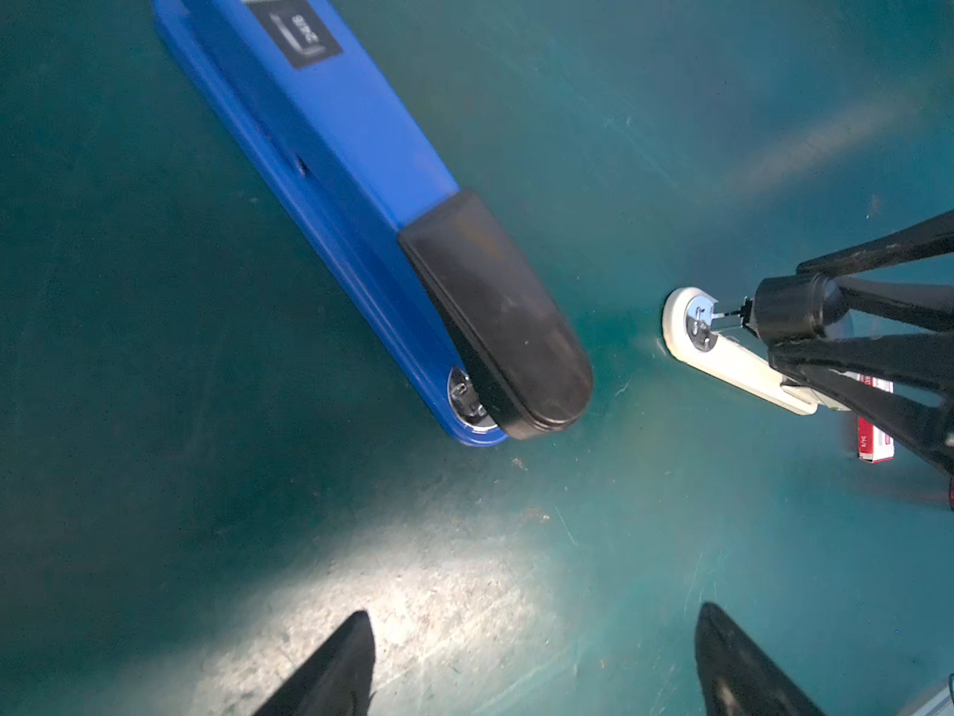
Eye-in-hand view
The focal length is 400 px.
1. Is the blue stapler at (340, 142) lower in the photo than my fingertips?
No.
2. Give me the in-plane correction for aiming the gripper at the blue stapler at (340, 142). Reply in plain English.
Needs 4.3 centimeters left and 9.5 centimeters up to point at the blue stapler at (340, 142).
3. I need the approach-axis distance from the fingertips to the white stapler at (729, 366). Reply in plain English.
14.0 centimeters ahead.
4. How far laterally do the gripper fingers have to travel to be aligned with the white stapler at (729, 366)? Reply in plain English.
Best guess: 11.1 centimeters right.
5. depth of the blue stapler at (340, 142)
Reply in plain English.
Approximately 9.3 centimeters.
